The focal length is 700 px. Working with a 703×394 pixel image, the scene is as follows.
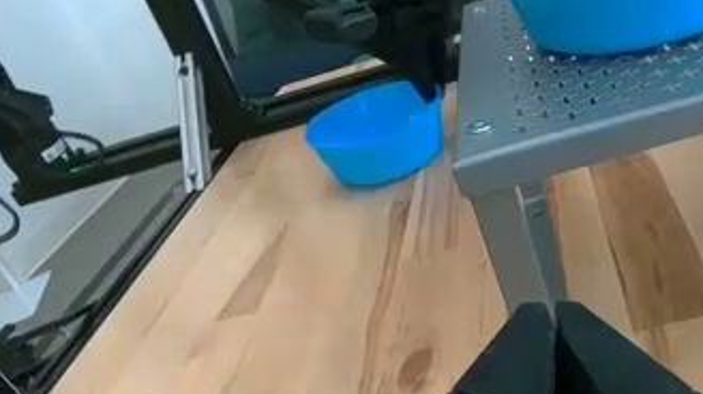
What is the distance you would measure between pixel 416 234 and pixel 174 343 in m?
0.17

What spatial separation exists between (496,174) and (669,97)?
2.29 inches

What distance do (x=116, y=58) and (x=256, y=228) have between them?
2502 millimetres

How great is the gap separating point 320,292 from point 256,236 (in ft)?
0.43

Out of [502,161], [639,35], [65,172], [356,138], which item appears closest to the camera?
[502,161]

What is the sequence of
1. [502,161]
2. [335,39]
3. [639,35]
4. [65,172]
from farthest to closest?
[65,172] > [335,39] > [639,35] > [502,161]

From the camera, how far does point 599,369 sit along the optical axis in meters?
0.07

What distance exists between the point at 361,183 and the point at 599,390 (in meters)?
0.52

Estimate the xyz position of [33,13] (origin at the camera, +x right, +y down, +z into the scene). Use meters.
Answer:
(-1.072, -0.630, 2.654)

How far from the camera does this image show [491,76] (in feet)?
0.90

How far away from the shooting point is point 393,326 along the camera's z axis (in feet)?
1.29

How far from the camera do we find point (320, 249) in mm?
514

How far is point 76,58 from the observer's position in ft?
9.06

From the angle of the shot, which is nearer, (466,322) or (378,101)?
(466,322)

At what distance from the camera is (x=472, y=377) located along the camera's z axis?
0.08 m

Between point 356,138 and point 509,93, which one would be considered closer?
point 509,93

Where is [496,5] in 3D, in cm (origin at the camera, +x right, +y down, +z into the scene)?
(8.1, -10.7, 38.1)

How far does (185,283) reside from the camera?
0.55m

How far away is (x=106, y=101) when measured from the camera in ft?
9.28

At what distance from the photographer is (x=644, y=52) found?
0.24 metres

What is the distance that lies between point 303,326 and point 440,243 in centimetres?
10.2

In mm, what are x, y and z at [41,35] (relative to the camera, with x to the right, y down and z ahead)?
(-1052, -561, 2671)

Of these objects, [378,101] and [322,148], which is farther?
[378,101]
